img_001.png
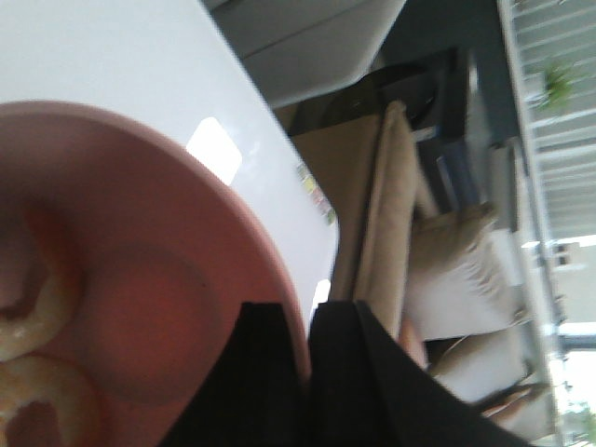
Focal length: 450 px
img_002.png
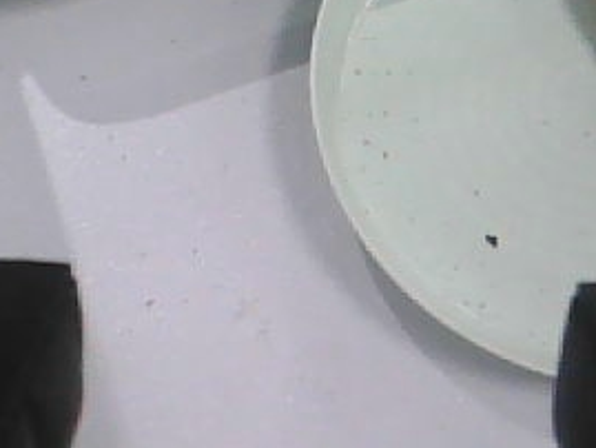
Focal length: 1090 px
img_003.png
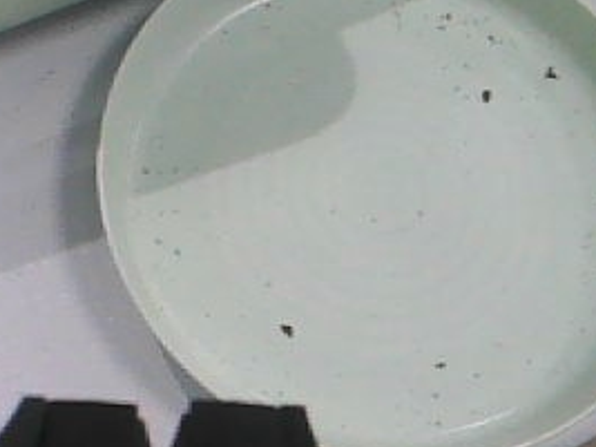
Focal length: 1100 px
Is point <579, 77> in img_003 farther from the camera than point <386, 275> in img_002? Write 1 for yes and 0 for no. 1
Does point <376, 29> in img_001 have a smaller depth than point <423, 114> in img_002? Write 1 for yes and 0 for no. 0
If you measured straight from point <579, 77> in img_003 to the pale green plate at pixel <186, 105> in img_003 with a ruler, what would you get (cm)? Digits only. 13.7
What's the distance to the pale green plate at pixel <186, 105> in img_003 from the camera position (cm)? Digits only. 37.3
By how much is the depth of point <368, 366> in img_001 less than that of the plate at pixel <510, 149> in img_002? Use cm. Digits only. 26.8
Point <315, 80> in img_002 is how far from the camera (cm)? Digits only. 34.1
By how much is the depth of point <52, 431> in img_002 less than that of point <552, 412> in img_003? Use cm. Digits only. 23.3
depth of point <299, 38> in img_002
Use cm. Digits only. 36.7
